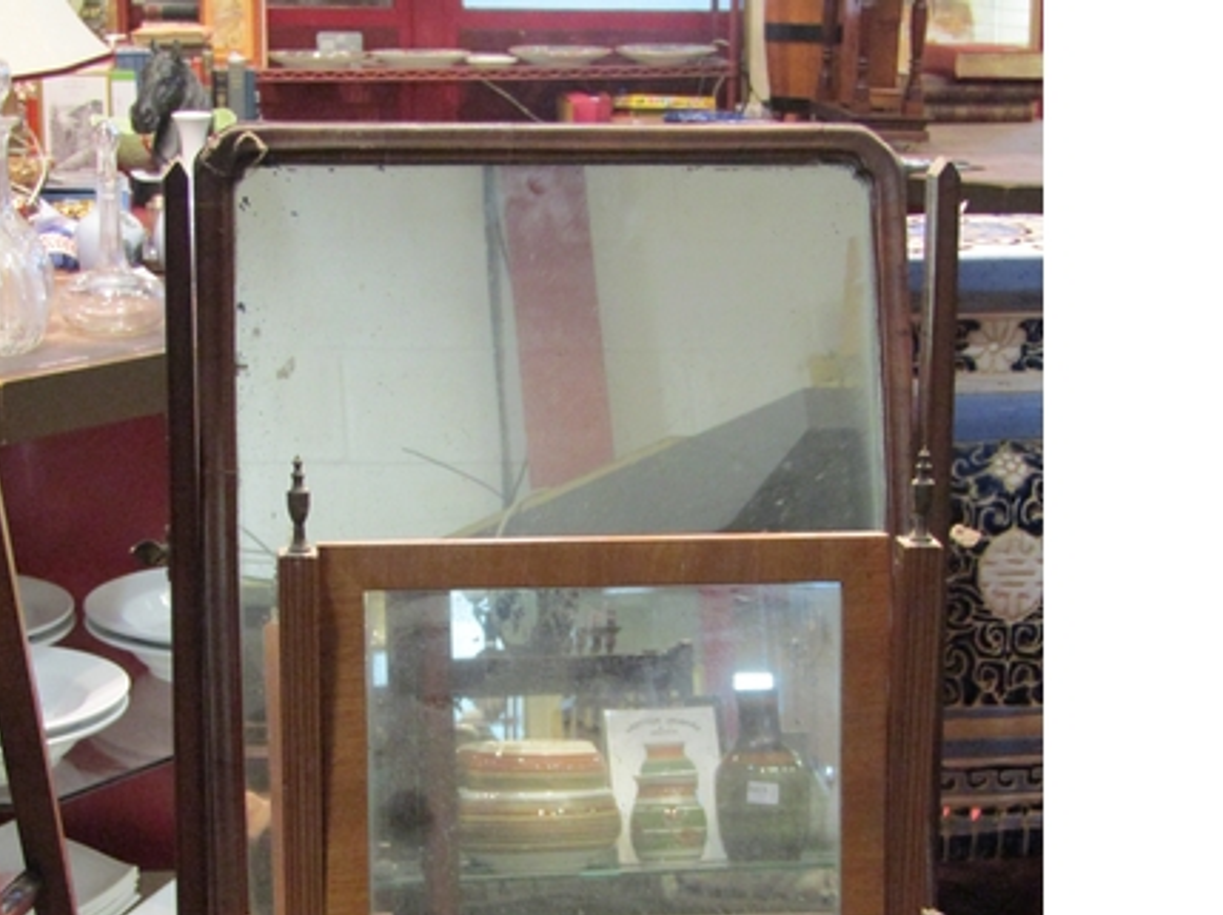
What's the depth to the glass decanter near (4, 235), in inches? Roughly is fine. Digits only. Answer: 92
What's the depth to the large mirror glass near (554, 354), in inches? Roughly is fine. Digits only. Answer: 79
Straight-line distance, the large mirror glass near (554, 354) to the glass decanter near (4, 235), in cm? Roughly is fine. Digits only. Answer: 57
